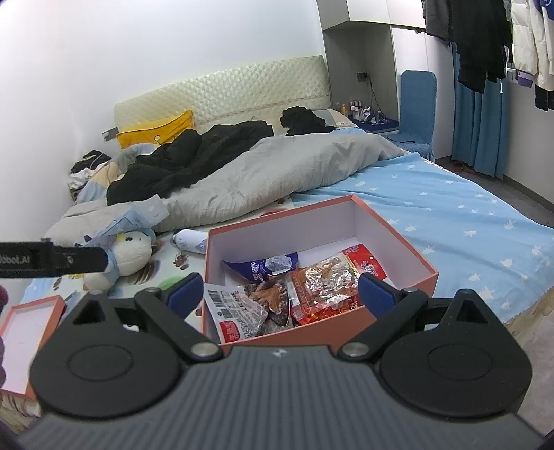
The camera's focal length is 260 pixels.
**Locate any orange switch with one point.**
No orange switch in view.

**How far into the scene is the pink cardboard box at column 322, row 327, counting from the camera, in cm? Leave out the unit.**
29.0

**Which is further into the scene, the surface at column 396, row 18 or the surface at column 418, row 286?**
surface at column 396, row 18

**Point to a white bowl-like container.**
No white bowl-like container in this image.

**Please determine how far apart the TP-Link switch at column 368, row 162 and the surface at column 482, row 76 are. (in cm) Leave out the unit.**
No TP-Link switch in view.

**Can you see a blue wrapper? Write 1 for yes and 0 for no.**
1

